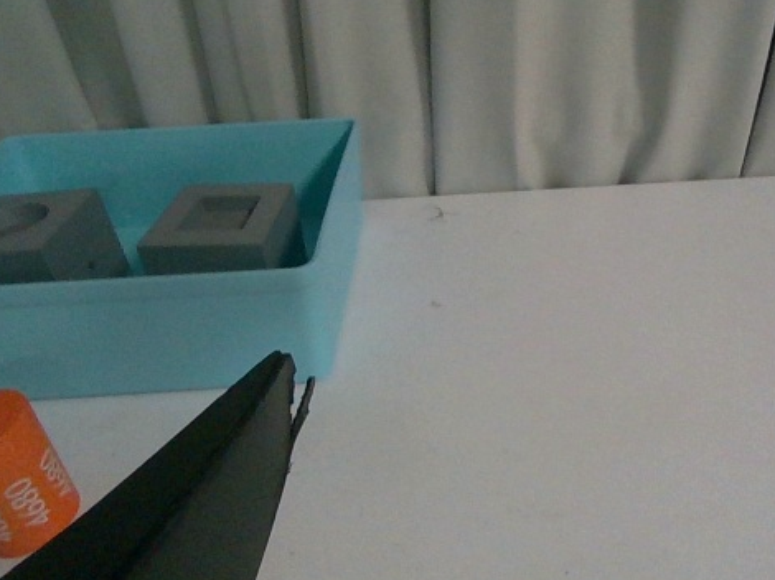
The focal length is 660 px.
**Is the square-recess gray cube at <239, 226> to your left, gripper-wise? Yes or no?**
Yes.

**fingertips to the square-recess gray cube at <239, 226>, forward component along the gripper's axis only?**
34.2 cm.

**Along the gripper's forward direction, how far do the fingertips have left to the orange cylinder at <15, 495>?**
14.1 cm.

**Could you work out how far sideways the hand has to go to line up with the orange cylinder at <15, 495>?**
Left: 24.9 cm.

